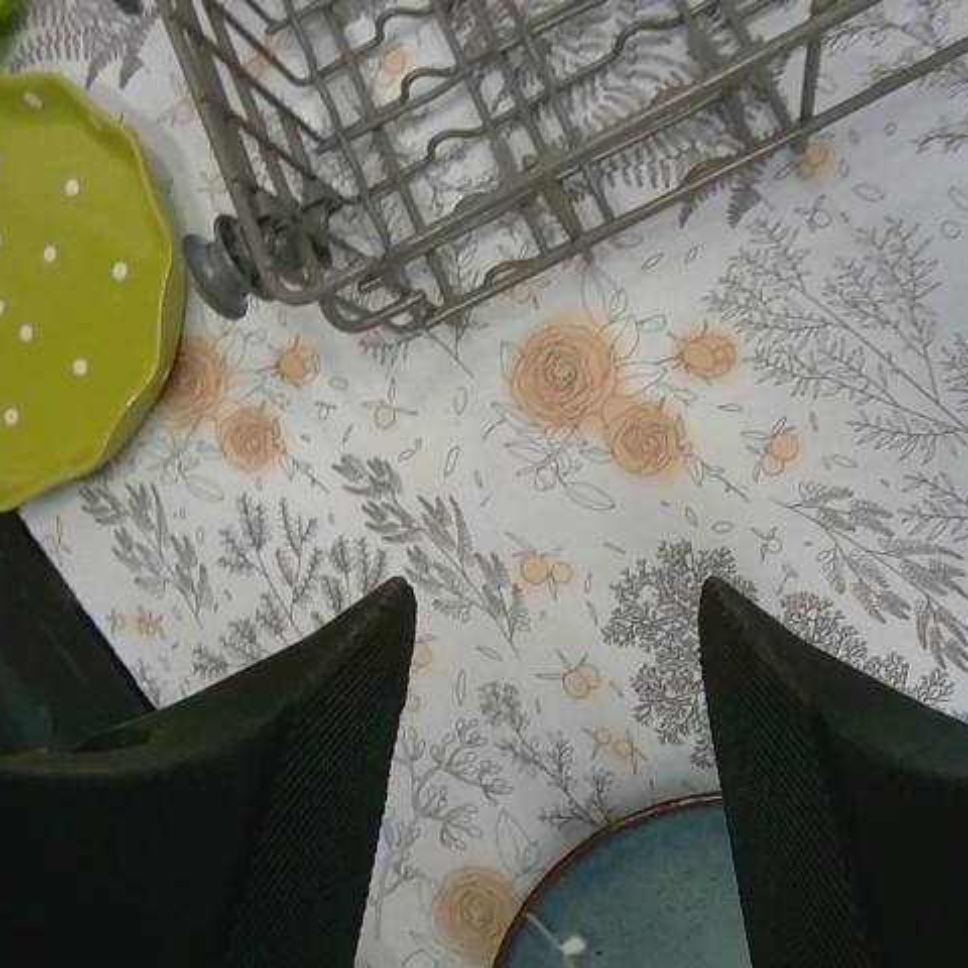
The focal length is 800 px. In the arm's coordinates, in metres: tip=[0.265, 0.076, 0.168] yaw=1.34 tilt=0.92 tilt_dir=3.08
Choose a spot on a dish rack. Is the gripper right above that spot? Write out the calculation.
Dish rack: at (420, 152)
Spot straight below the gripper: (648, 556)
Gap right in the image: about -0.093 m
Gap up in the image: about 0.165 m
Image right, in the arm's axes = (cos(yaw), sin(yaw)) = (cos(1.34), sin(1.34)) = (0.229, 0.973)
Image up, in the arm's axes = (-sin(yaw), cos(yaw)) = (-0.973, 0.229)
Move = gap right * image right + gap up * image up = -0.093 * (0.229, 0.973) + 0.165 * (-0.973, 0.229) = (-0.182, -0.053) m
Goal = tip + move = (0.265, 0.076) + (-0.182, -0.053) = (0.083, 0.023) m
Length of the move = sqrt((-0.182)^2 + (-0.053)^2) = 0.190 m
Lined up (within 0.02 m)? 0.190 >= 0.02, so no
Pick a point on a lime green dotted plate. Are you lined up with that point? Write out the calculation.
Lime green dotted plate: at (47, 267)
Spot straight below the gripper: (648, 556)
Gap right in the image: about -0.271 m
Gap up in the image: about 0.127 m
Image right, in the arm's axes = (cos(yaw), sin(yaw)) = (cos(1.34), sin(1.34)) = (0.229, 0.973)
Image up, in the arm's axes = (-sin(yaw), cos(yaw)) = (-0.973, 0.229)
Move = gap right * image right + gap up * image up = -0.271 * (0.229, 0.973) + 0.127 * (-0.973, 0.229) = (-0.186, -0.235) m
Goal = tip + move = (0.265, 0.076) + (-0.186, -0.235) = (0.079, -0.159) m
Length of the move = sqrt((-0.186)^2 + (-0.235)^2) = 0.300 m
Lined up (within 0.02 m)? 0.300 >= 0.02, so no
